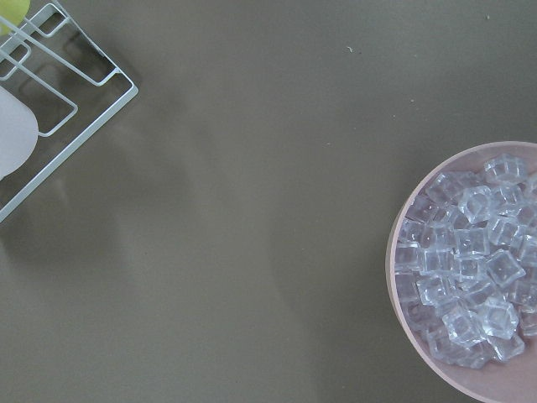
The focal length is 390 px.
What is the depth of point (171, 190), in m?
0.391
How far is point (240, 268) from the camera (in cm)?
38.3
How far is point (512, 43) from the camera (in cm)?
41.3
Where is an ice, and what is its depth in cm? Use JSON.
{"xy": [504, 170], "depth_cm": 31.9}
